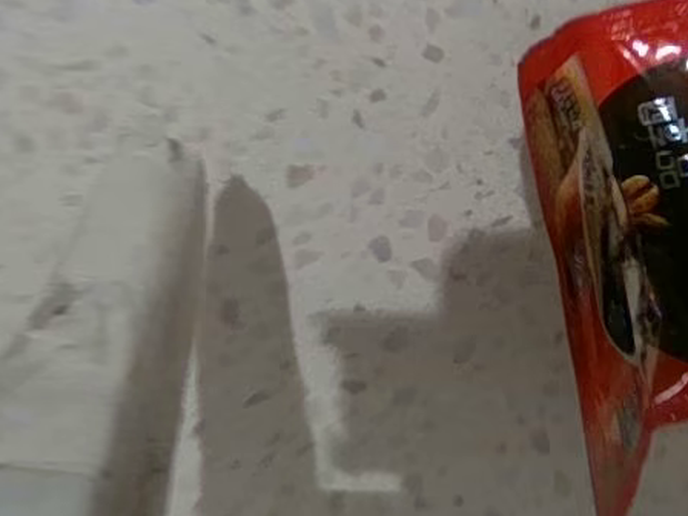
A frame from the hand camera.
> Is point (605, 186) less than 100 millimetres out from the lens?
No
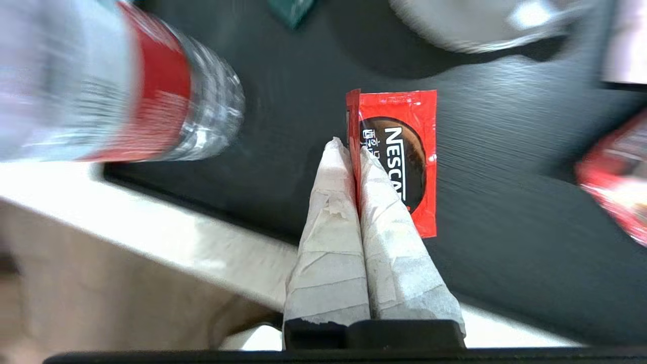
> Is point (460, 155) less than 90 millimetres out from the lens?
No
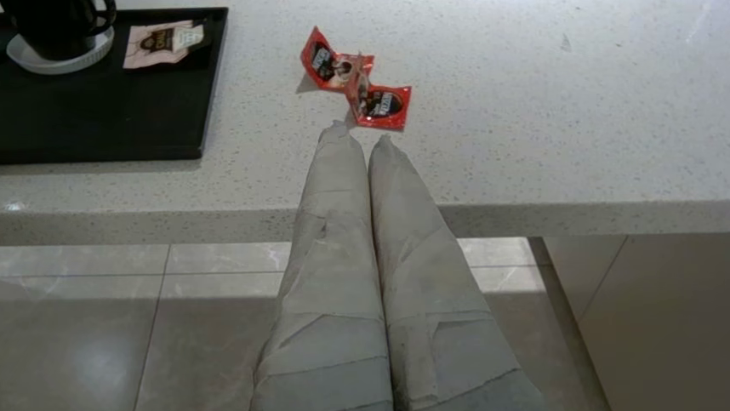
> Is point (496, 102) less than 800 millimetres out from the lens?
Yes
